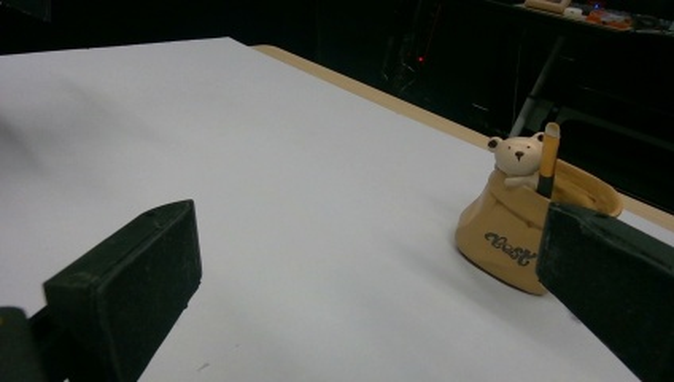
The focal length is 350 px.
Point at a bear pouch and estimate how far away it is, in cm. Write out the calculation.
Position in the image: (501, 220)
Edges: (484, 269), (577, 169)
Size in the image = sqrt((577 - 484)^2 + (269 - 169)^2) = 137 px
Physical size: about 9.9 cm
Distance from the camera = focal length * physical size / size in the image = 350 * 9.9 / 137 = 25.3 cm
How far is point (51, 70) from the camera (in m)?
0.44
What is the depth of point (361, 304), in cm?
22.2
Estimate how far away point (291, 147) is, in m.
0.37
